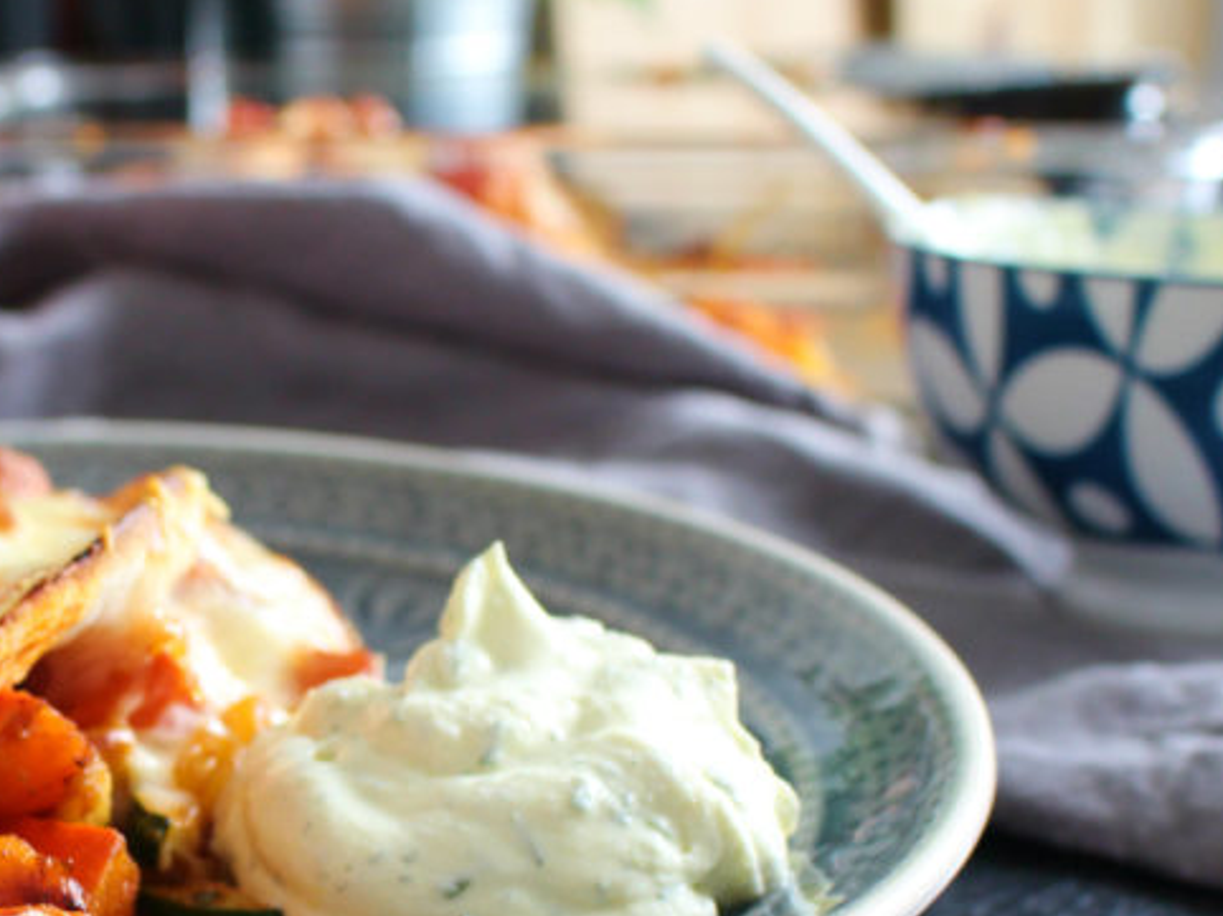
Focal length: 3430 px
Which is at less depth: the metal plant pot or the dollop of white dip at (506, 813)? the dollop of white dip
